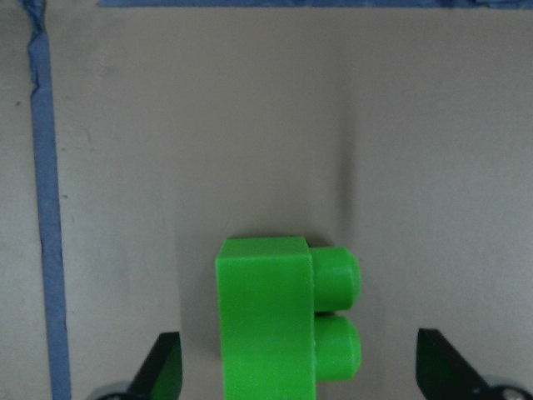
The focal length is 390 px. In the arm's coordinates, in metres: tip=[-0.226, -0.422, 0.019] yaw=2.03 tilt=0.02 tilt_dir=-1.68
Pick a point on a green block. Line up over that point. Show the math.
Green block: pixel (280, 347)
Going straight down, the gripper lands at: (297, 342)
Error right in the picture ≈ -0.007 m
Error up in the picture ≈ 0.002 m
Picture right, in the arm's axes = (cos(yaw), sin(yaw)) = (cos(2.03), sin(2.03)) = (-0.443, 0.896)
Picture up, in the arm's axes = (-sin(yaw), cos(yaw)) = (-0.896, -0.443)
Move = error right * picture right + error up * picture up = -0.007 * (-0.443, 0.896) + 0.002 * (-0.896, -0.443) = (0.001, -0.007) m
Target = tip + move = (-0.226, -0.422) + (0.001, -0.007) = (-0.225, -0.429) m
Distance to move = sqrt(0.001^2 + (-0.007)^2) = 0.007 m
Lined up to begin with (within 0.02 m)? 0.007 < 0.02, so yes
